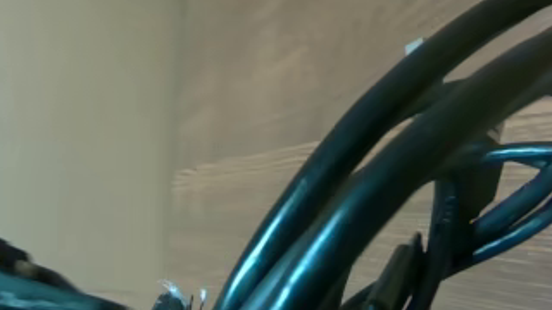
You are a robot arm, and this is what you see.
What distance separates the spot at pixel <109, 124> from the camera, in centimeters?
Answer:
101.5 centimeters
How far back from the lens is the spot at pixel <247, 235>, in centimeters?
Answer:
75.6 centimeters
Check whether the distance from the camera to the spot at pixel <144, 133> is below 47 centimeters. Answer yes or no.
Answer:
no
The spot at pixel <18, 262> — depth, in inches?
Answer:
8.5 inches
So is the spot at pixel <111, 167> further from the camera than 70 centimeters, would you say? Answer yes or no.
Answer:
yes
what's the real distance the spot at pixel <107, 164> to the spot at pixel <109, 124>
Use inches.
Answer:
2.9 inches
